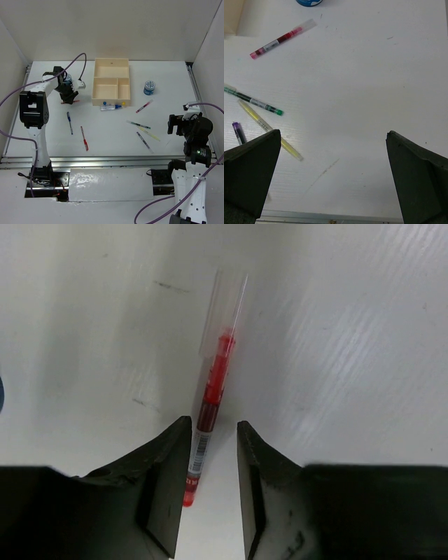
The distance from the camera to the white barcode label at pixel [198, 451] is 6.4 in.
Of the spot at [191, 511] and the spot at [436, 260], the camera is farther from the spot at [191, 511].
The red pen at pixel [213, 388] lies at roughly 5.8 in from the camera.
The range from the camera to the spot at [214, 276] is 5.0 in.
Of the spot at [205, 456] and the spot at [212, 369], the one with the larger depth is the spot at [205, 456].
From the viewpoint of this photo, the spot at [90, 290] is 5.1 in away.
